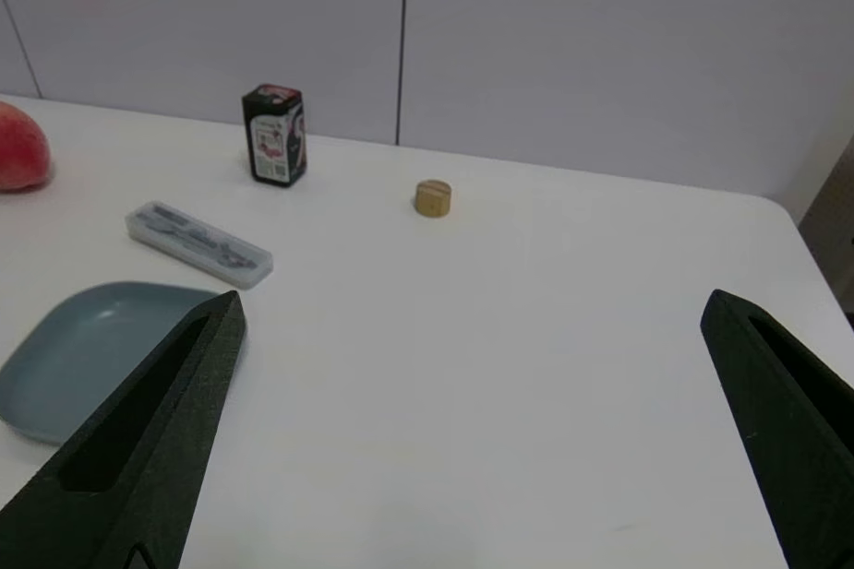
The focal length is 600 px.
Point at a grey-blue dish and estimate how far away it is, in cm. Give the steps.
Location: (104, 328)
Edge pixels: (7, 425), (152, 284)
Size in the image = sqrt((152 - 7)**2 + (425 - 284)**2) = 202 px
True size ~ 12.7 cm
Depth = focal length * true size / size in the image = 600 * 12.7 / 202 = 37.7 cm
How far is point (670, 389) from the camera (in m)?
0.412
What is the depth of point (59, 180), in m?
0.548
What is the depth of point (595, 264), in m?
0.510
